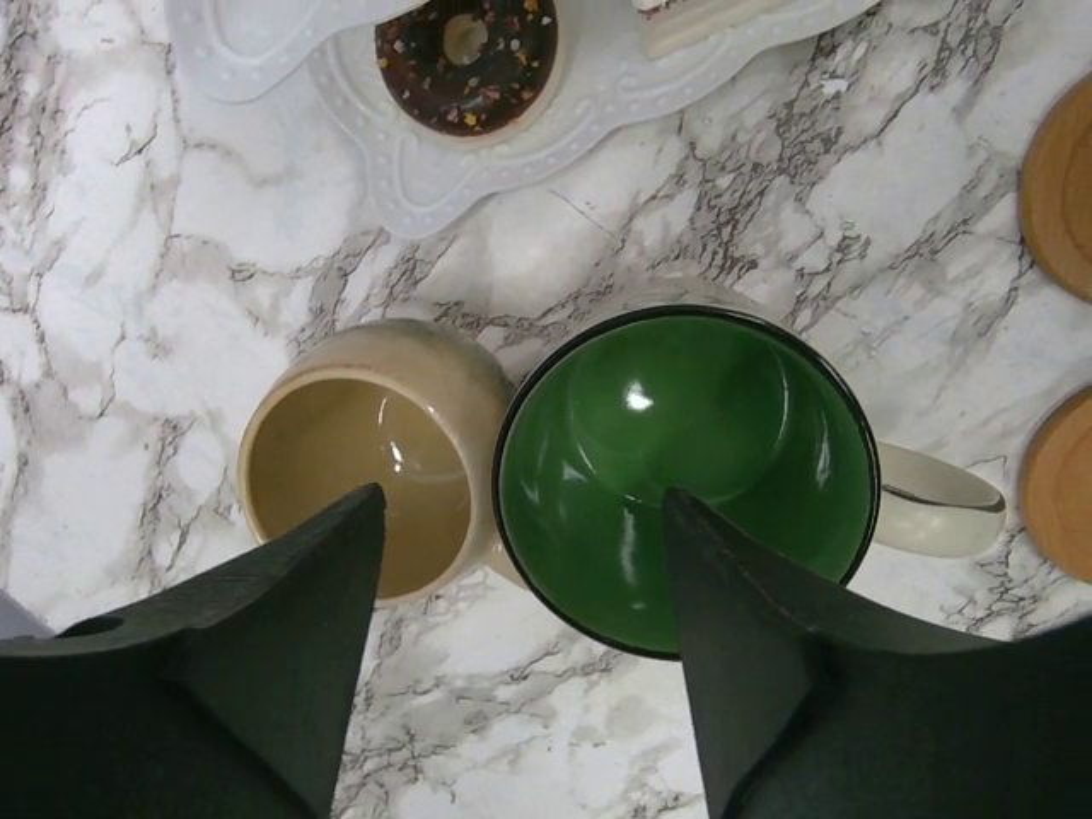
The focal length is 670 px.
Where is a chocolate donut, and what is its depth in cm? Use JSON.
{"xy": [464, 63], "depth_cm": 23.4}
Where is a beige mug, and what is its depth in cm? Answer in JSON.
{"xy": [338, 425], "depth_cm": 27.4}
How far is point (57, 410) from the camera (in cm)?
34.1
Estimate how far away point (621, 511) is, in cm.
21.8
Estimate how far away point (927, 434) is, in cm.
26.8
